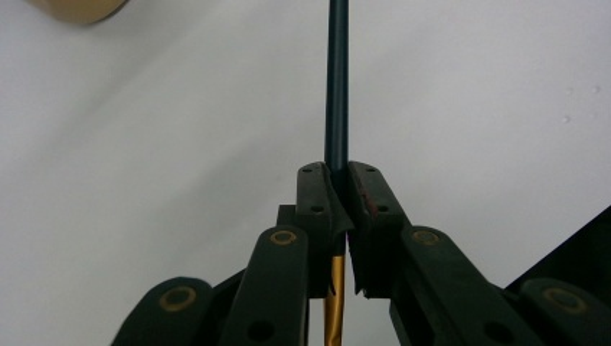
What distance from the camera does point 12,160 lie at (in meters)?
0.18

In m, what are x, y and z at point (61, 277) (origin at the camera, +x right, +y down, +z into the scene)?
(-0.143, 0.061, 0.182)

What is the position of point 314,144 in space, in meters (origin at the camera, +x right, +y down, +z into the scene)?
(0.005, -0.016, 0.178)

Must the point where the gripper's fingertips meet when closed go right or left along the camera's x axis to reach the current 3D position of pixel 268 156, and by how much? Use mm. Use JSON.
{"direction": "left", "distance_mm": 31}

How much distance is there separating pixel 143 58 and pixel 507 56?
0.675ft

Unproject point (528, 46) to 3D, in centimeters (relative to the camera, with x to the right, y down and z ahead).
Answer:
(12.5, -7.2, 17.5)

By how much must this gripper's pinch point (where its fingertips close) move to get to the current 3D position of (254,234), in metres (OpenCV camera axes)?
(-0.039, 0.028, 0.067)

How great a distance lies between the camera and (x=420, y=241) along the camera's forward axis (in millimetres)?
69

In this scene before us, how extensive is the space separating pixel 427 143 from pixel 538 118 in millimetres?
65

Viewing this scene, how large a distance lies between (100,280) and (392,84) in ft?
0.67

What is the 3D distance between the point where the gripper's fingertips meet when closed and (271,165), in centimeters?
7.3

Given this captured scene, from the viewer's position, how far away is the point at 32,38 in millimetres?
175

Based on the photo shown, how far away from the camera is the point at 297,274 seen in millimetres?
58

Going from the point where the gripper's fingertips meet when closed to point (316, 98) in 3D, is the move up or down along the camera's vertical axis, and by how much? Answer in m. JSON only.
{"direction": "up", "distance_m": 0.050}

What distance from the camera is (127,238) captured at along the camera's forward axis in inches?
7.12

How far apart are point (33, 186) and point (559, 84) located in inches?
12.10

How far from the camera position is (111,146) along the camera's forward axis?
0.18 meters

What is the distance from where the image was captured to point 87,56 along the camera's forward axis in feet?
0.57

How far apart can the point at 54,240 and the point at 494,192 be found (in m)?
0.26

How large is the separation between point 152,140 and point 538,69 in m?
0.22

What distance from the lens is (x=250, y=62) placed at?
0.17 meters

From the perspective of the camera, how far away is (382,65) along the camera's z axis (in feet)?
0.58
